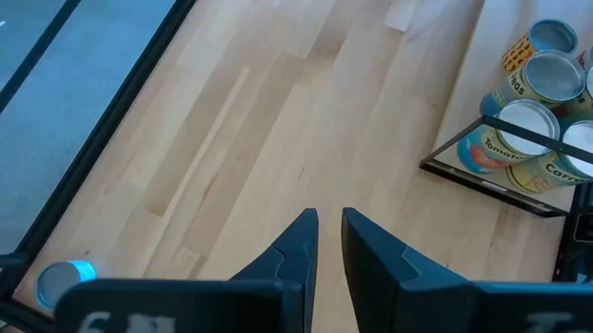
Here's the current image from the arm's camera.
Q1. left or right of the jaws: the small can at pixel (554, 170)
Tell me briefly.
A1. My answer: right.

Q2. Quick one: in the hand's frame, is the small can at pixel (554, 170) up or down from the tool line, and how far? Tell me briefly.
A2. Shift 6.4 cm down.

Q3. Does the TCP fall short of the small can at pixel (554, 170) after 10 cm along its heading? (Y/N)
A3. Y

